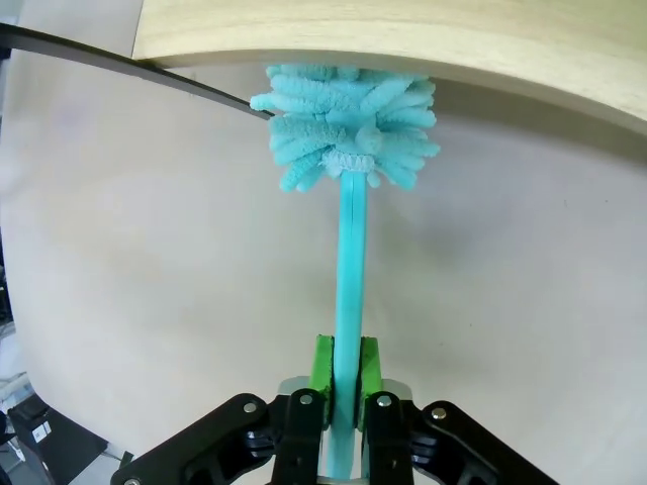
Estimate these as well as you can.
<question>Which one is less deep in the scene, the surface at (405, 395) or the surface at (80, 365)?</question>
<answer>surface at (405, 395)</answer>
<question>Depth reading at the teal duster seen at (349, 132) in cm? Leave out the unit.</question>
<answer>12.4</answer>
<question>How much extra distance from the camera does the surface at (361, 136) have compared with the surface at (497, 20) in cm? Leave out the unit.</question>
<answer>4.0</answer>
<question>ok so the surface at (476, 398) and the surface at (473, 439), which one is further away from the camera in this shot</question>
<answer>surface at (476, 398)</answer>
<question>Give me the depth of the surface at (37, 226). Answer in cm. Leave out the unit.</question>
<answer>36.9</answer>
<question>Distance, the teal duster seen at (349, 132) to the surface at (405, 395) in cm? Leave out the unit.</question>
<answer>9.2</answer>
